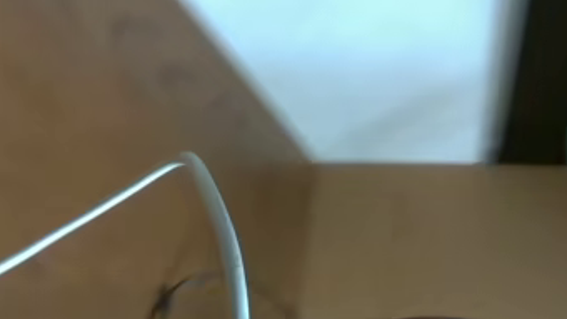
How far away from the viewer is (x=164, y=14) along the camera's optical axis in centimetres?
62.9

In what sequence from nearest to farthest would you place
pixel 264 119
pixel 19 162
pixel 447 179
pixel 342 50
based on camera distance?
1. pixel 19 162
2. pixel 342 50
3. pixel 264 119
4. pixel 447 179

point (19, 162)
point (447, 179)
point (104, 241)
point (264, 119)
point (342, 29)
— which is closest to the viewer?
point (19, 162)

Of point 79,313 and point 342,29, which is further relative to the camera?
point 342,29

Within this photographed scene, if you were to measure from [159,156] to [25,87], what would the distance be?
217mm

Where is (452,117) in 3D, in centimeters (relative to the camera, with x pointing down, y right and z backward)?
(-7.0, 28.9, -97.1)

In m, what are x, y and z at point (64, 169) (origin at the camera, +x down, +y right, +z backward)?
(0.009, -0.197, -0.470)

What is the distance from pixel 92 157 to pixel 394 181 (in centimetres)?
82.6

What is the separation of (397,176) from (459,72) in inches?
17.04

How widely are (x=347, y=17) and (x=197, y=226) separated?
0.33 meters

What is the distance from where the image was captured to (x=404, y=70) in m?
0.82

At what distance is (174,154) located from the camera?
2.167 feet

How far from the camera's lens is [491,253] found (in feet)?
3.65

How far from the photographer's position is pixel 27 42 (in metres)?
0.43

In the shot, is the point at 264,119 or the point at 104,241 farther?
the point at 264,119

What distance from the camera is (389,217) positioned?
1193mm

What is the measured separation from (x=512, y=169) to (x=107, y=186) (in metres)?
0.90

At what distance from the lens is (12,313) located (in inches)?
16.20

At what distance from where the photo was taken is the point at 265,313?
99.8 cm

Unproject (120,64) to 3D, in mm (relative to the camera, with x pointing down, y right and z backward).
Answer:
(-97, -167, -550)

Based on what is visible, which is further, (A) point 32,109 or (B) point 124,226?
(B) point 124,226

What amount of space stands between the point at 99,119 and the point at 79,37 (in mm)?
79

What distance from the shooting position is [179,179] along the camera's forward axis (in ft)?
2.20
